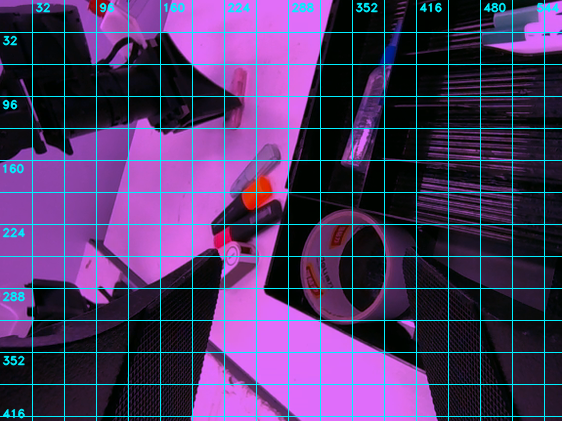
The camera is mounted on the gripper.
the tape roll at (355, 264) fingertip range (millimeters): 191
